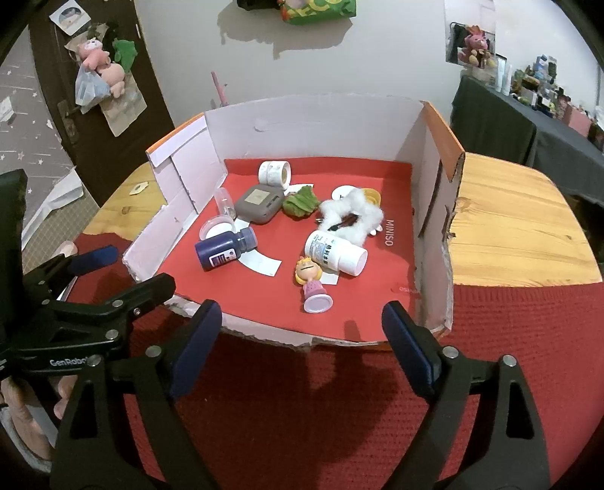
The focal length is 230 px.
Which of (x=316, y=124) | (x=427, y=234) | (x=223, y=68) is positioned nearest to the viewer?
(x=427, y=234)

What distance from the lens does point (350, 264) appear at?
175mm

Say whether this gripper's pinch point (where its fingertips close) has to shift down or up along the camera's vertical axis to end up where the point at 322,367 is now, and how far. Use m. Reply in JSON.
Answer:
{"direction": "down", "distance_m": 0.055}

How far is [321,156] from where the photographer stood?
0.896 ft

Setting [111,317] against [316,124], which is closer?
[111,317]

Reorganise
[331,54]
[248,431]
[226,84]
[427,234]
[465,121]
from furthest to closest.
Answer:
[226,84] > [331,54] > [465,121] > [427,234] > [248,431]

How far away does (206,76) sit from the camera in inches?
42.33

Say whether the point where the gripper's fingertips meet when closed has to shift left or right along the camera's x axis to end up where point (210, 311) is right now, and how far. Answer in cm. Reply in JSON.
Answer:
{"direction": "left", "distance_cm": 4.2}

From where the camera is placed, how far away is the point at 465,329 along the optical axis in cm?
14.3

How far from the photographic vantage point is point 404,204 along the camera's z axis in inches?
9.28

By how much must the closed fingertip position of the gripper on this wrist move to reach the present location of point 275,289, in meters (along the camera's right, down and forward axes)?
(-0.023, 0.005, 0.064)

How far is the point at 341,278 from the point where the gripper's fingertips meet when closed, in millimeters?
69

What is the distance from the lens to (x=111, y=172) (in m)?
0.96

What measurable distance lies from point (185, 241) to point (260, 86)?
1.21 metres

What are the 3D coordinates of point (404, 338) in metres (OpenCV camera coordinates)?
(0.042, 0.040, 0.083)

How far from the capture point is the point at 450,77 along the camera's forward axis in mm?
775

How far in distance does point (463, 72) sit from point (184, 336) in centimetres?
140.1

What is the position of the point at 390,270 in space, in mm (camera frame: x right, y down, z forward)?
(76, 25, 185)

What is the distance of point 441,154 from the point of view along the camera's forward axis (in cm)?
13.9

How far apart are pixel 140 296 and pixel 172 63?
1.64m

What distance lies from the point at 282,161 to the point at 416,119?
0.16 metres

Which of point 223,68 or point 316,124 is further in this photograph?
point 223,68

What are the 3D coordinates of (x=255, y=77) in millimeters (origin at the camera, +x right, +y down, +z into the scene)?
(-252, -914, 1054)

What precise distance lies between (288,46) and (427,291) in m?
1.27

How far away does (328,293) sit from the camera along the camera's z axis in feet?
0.60

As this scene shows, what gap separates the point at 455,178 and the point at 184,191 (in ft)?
0.93

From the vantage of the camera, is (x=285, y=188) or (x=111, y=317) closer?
(x=111, y=317)
